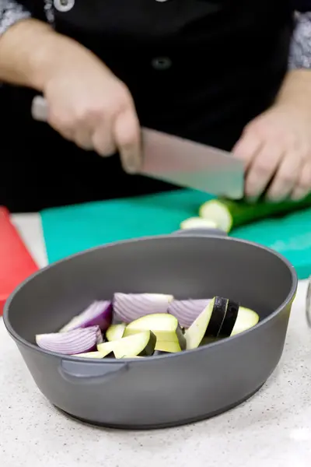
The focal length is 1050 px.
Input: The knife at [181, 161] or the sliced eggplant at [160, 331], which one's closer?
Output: The sliced eggplant is closer.
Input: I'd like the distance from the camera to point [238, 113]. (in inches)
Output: I'd estimate 62.9 inches.
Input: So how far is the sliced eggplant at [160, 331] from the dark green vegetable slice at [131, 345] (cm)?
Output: Around 3.9 centimetres, point to point.
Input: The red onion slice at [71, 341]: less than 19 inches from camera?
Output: nope
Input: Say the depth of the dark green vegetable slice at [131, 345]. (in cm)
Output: Close to 93.4 centimetres.
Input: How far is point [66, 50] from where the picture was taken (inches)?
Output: Depth: 57.1 inches.
